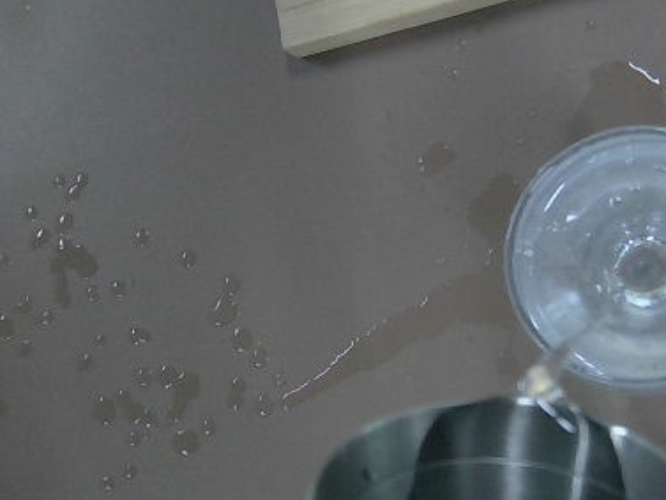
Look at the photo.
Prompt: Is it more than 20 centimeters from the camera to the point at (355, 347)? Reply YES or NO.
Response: YES

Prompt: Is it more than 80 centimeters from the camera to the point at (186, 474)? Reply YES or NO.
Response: NO

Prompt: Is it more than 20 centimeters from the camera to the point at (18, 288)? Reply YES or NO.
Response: YES

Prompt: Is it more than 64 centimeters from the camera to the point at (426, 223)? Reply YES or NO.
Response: NO

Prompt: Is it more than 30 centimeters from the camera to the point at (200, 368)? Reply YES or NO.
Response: YES

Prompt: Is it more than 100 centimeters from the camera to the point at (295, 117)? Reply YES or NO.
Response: NO

